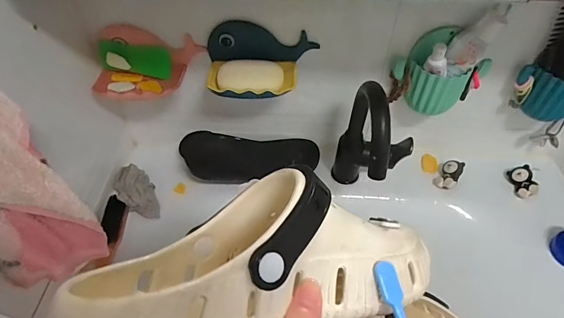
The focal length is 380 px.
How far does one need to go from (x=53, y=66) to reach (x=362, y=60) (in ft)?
1.496

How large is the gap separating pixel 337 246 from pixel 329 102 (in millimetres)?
474

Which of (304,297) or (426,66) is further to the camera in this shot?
(426,66)

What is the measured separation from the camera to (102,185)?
0.599 m

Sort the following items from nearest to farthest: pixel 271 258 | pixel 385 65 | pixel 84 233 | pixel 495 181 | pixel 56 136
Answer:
pixel 271 258 → pixel 84 233 → pixel 56 136 → pixel 385 65 → pixel 495 181

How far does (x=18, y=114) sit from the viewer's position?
34.3cm

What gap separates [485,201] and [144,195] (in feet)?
1.904

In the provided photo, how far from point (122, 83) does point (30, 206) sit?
0.868 feet

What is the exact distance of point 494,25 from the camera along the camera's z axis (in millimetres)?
489

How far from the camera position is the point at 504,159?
0.688 meters

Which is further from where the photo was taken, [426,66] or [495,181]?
[495,181]

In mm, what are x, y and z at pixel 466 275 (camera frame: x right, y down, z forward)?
(311, 196, 635)

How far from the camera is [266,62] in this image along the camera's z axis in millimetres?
555

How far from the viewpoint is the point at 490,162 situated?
689 mm

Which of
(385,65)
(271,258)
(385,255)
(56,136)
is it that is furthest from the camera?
(385,65)

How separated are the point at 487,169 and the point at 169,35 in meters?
0.614

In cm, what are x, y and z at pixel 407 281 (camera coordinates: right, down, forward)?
(8.4, 8.2, 25.2)

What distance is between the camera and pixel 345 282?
22.9cm

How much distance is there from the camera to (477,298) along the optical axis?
616mm

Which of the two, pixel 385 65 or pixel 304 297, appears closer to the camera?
pixel 304 297

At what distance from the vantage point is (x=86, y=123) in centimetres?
55.4

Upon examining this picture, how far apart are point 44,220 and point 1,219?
0.162ft

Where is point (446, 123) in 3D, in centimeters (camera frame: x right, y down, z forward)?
(32.1, -6.9, 73.5)
